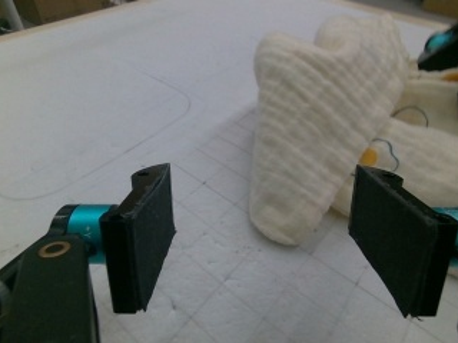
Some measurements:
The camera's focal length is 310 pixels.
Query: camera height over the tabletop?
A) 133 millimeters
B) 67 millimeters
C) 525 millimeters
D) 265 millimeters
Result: A
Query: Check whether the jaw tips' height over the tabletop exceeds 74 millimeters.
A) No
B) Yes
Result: A
